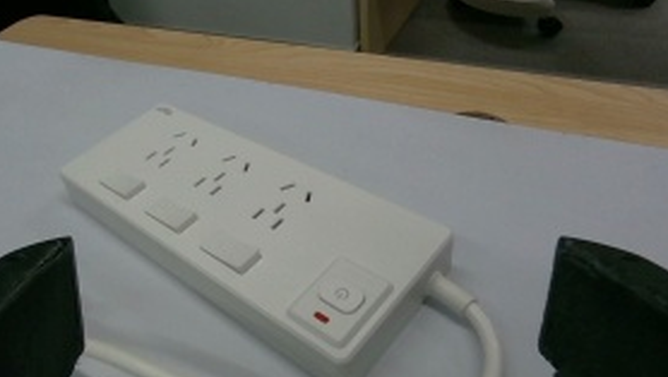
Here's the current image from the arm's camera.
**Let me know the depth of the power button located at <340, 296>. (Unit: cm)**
21.4

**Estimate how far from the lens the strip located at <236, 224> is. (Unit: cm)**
25.2

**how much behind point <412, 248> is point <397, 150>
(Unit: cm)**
9.3

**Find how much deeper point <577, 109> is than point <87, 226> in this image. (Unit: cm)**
8.8

